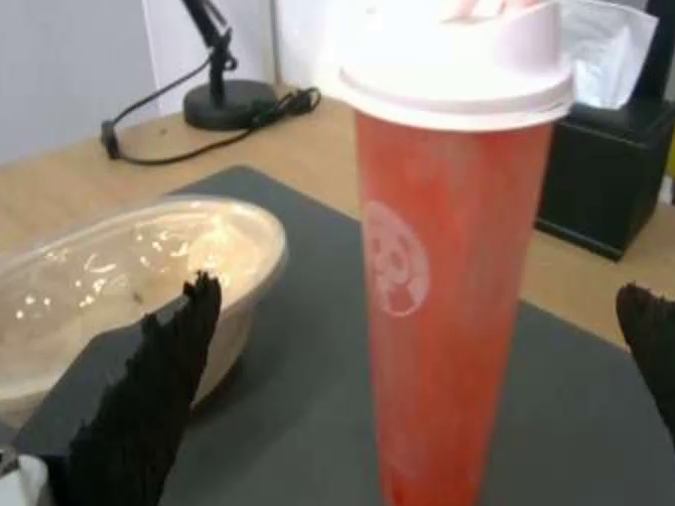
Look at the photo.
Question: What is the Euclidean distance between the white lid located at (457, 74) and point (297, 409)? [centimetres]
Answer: That's roughly 21.3 cm.

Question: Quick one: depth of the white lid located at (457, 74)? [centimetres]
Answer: 15.6 cm from the camera.

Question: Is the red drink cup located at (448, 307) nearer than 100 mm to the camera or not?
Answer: no

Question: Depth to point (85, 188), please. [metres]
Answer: Estimated at 0.599 m.

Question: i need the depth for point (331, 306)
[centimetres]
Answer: 40.1 cm.

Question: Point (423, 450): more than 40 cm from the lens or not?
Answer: no

